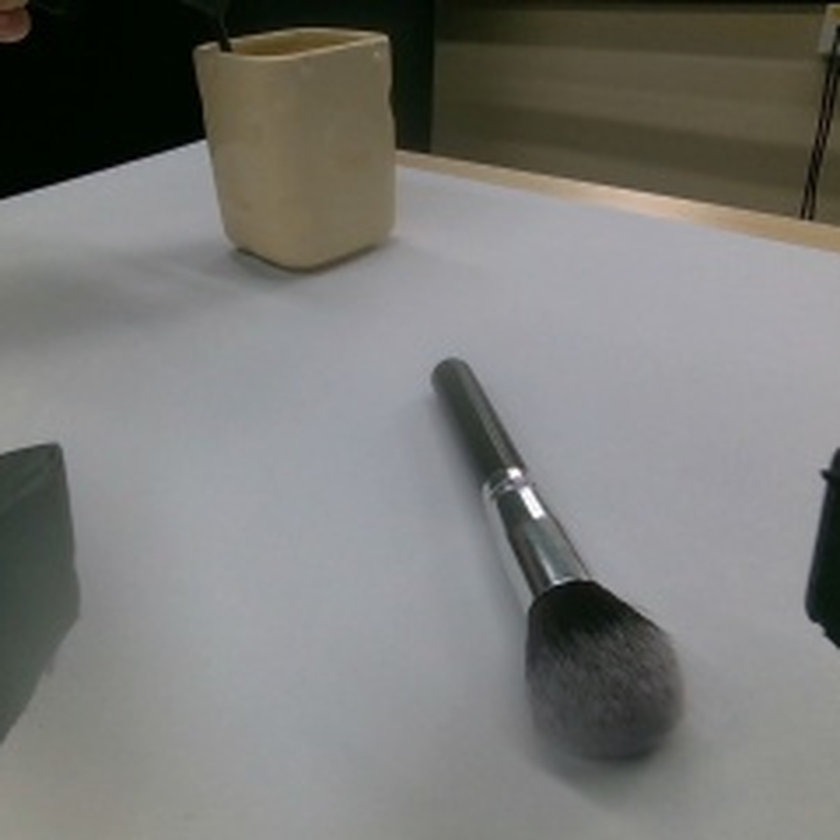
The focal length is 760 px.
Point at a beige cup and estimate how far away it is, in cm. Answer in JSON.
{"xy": [295, 92], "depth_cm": 35.8}
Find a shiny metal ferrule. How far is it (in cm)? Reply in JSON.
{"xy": [544, 565], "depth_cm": 19.6}
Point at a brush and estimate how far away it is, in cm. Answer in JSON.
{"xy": [600, 656], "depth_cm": 16.1}
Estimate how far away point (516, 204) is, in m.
0.482
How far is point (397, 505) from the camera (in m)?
0.247
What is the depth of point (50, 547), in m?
0.081
